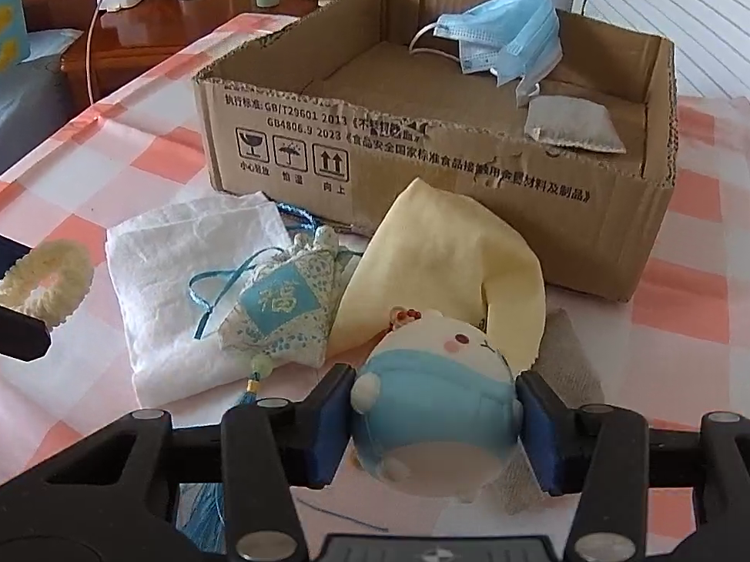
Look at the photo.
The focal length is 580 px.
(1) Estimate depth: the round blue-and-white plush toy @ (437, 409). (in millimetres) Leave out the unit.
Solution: 122
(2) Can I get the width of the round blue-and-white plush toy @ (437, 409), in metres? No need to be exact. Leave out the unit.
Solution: 0.04
